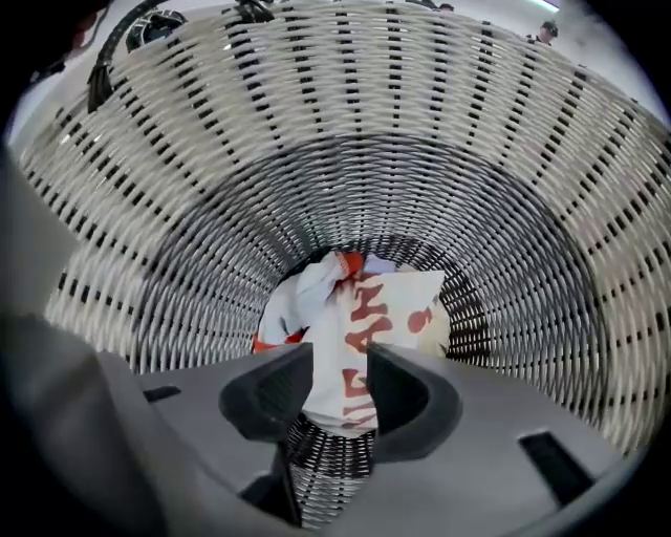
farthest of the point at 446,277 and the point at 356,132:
The point at 446,277.
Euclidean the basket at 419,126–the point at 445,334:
26.7 centimeters.
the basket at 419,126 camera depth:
11.6 centimeters.
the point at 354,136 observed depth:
13.1 centimeters.
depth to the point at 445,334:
20.7 centimeters.
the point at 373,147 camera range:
14.2 centimeters.
